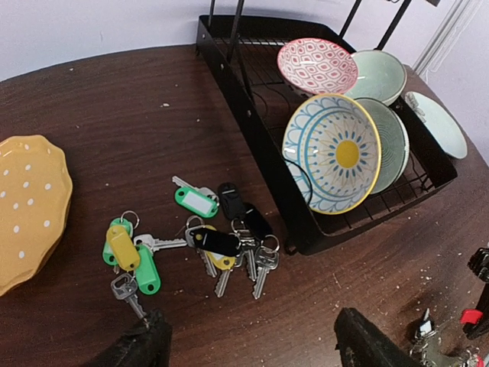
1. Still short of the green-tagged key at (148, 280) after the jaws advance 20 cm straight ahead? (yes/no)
No
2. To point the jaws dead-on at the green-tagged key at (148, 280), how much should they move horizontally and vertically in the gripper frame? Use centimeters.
Left by 9.7 cm and down by 7.7 cm
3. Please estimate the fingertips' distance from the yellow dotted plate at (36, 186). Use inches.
11.0 in
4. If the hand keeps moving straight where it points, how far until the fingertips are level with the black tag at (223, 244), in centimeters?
13.5 cm
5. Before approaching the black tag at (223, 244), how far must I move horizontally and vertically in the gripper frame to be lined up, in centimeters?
Left by 3.1 cm and down by 6.1 cm
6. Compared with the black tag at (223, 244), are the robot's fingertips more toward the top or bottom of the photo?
Bottom
